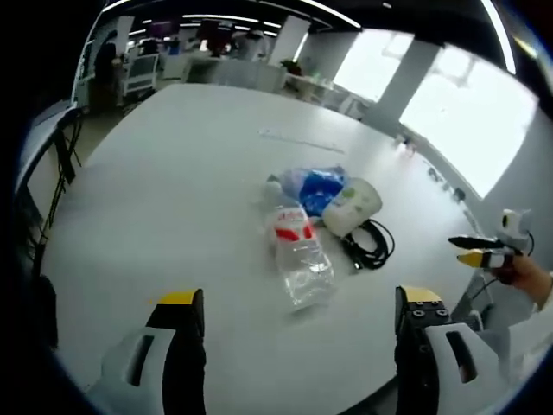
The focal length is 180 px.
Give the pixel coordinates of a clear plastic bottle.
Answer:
[301,255]

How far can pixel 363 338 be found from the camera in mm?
190

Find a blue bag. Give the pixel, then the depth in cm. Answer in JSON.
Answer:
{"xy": [318, 188], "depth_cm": 31.6}

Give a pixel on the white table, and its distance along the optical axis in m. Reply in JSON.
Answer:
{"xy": [173, 190], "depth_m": 0.241}

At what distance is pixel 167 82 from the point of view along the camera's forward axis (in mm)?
2572

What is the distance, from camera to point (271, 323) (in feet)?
0.573

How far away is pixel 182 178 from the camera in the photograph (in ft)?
0.865

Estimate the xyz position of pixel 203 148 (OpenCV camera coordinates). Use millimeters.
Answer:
(-192, -135, 336)

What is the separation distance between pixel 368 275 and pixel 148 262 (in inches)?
12.37

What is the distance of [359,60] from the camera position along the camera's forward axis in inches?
105.71

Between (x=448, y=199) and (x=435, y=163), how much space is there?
1421 millimetres

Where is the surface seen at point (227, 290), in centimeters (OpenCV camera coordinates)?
(-7.5, 8.8, 18.3)

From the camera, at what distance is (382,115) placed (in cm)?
251.4

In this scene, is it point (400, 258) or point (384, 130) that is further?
point (384, 130)

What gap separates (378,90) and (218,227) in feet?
11.717

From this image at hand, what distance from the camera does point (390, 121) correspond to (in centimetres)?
240.3

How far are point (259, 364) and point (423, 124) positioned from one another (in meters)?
2.954

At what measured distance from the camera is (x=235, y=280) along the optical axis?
19.4 centimetres

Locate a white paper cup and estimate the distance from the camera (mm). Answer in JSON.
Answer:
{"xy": [352, 206], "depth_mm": 259}

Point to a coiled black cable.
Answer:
(371,244)

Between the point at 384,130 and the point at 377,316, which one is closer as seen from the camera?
the point at 377,316
